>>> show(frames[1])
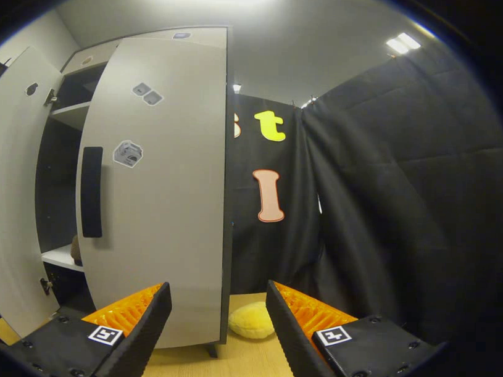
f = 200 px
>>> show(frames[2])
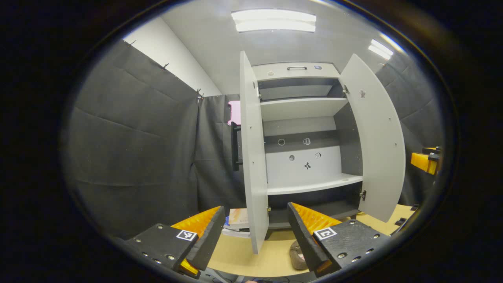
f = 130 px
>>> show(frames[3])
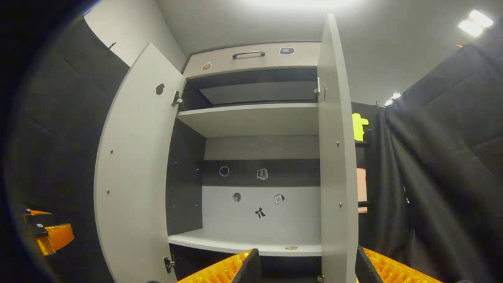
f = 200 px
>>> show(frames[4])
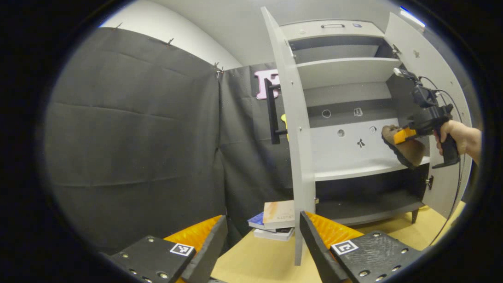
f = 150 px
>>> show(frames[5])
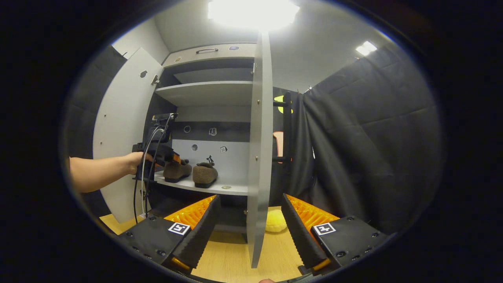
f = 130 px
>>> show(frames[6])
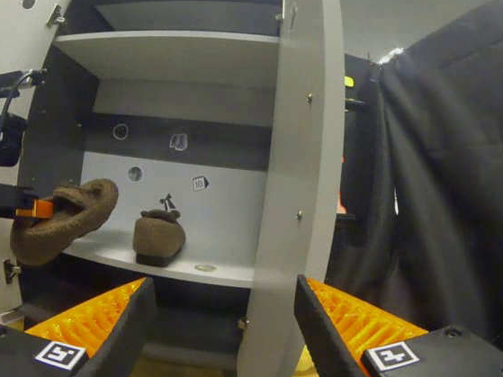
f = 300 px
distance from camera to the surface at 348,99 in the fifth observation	69 centimeters
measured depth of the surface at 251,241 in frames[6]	72 centimeters
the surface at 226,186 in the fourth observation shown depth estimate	119 centimeters
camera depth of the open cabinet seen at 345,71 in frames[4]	48 centimeters
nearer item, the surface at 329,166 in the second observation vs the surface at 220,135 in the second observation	the surface at 329,166 in the second observation
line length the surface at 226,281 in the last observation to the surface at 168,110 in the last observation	51 centimeters
